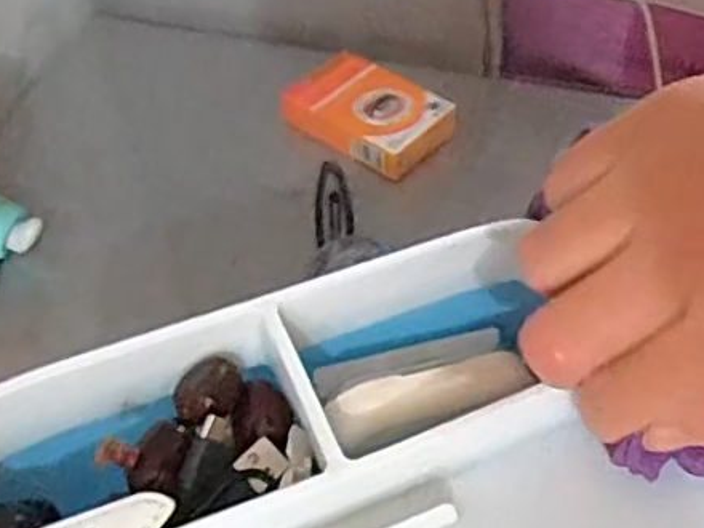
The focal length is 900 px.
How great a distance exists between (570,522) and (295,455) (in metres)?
0.08

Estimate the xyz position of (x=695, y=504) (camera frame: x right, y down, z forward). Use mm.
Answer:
(95, 67, 241)

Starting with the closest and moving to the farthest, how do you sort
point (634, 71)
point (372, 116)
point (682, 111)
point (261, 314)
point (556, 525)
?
point (682, 111) < point (556, 525) < point (261, 314) < point (372, 116) < point (634, 71)

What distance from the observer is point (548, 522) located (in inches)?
9.76

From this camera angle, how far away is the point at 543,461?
0.26 m

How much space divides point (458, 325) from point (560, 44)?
0.33 m

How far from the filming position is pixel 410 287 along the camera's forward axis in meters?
0.29

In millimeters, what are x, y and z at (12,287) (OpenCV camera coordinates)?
(-170, 12, 472)

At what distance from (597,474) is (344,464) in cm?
7.3

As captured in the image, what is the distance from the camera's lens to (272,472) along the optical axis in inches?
10.25

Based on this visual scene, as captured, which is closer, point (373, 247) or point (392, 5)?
point (373, 247)

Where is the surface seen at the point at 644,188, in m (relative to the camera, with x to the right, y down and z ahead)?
(0.070, -0.018, 0.211)

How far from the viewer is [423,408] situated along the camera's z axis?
0.28m

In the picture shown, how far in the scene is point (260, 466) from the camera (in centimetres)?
26.0

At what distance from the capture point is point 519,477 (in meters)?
0.25

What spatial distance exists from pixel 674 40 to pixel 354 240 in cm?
29.2

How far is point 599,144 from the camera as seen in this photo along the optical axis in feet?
0.76

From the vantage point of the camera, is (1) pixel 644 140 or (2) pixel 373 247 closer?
(1) pixel 644 140

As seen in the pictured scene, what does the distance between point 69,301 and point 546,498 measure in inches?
12.25

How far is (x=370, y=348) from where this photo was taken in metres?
0.31

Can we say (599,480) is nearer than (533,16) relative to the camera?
Yes

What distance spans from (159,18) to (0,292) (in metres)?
0.23

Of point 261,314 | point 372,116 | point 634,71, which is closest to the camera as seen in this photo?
point 261,314
